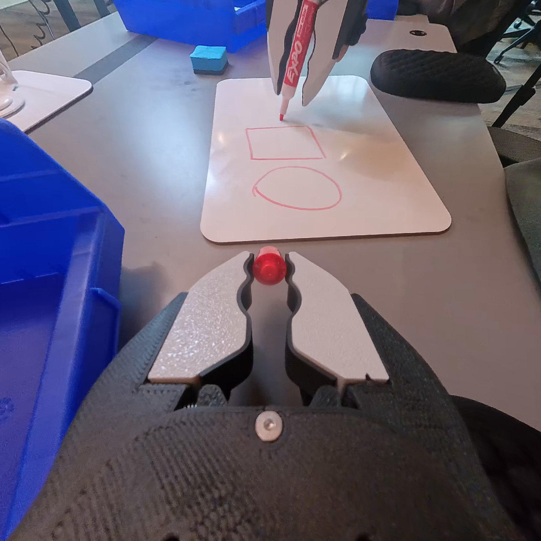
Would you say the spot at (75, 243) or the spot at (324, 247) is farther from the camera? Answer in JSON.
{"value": "spot at (324, 247)"}

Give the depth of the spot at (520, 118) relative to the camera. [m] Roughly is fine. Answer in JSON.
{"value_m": 1.70}

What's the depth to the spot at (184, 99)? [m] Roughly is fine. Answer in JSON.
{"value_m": 0.33}

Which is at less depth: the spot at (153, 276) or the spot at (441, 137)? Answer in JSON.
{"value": "spot at (153, 276)"}

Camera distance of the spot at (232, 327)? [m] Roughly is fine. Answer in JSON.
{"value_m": 0.08}

